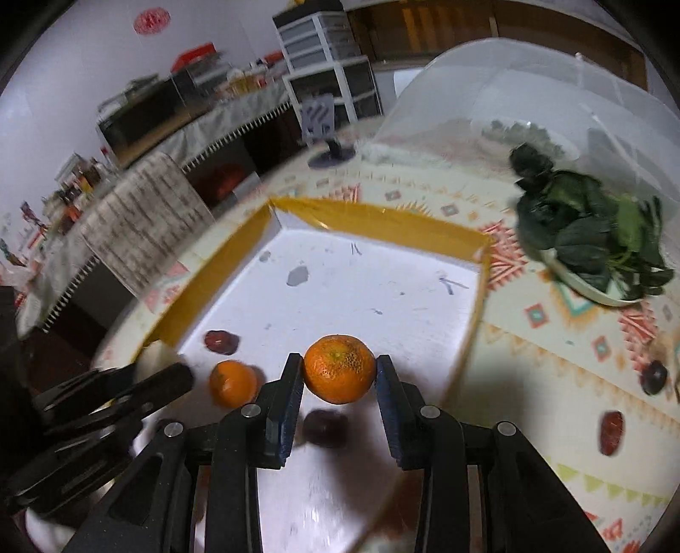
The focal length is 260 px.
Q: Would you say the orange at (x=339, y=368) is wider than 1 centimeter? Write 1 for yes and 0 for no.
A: 1
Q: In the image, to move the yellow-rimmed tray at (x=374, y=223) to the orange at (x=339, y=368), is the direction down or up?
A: down
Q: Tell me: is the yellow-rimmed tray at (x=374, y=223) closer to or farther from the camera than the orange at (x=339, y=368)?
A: farther
